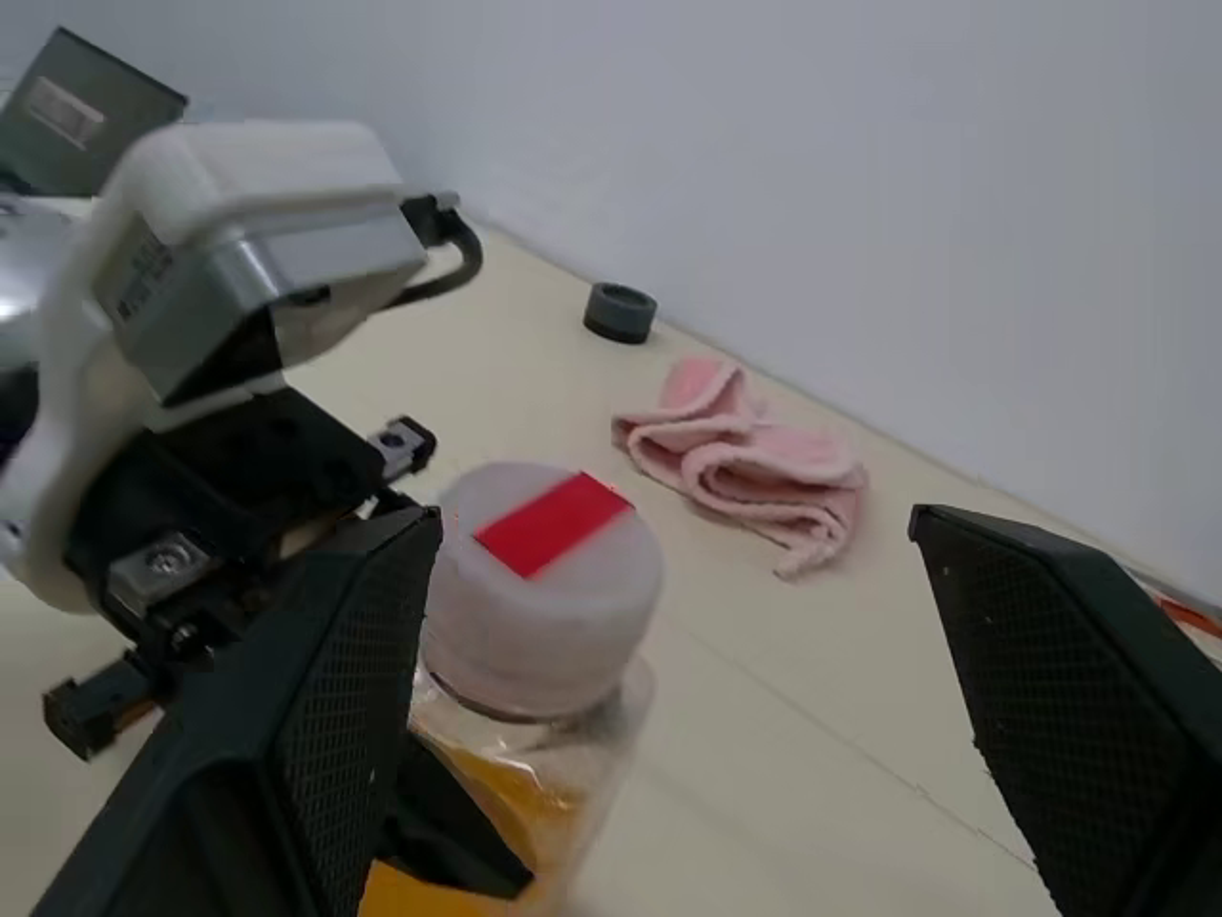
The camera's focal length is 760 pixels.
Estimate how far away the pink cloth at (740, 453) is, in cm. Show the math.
True size ≈ 16.1 cm
Opposite edges: (661, 394), (850, 537)
Apparent size = √((850 - 661)² + (537 - 394)²) = 237 px
Depth = focal length × true size / apparent size = 760 × 16.1 / 237 = 51.6 cm
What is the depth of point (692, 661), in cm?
35.8
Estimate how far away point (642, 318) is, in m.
0.68
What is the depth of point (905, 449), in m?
0.67
